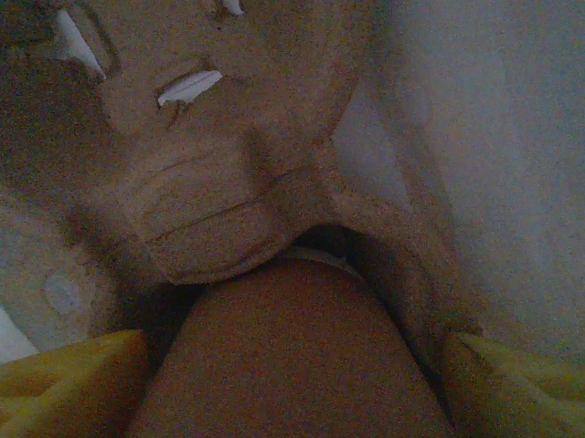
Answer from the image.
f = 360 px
What's the distance to the point at (70, 60) from the camera position in centimeters?

10.7 cm

Based on this photo, what's the distance between the point at (547, 274) and the point at (443, 322) in centimeters?

7.8 cm

what depth is the point at (465, 384) at
Answer in centimeters.

6.5 cm

In the actual world, the point at (572, 265) is how far from the point at (465, 384) in centimeters?

10.5 cm

Can you tell how far the point at (133, 379) is from the camera in centimeters?

6.6 cm

Find the distance between the point at (369, 128) and the camera. Answer in centimeters.

11.9 cm

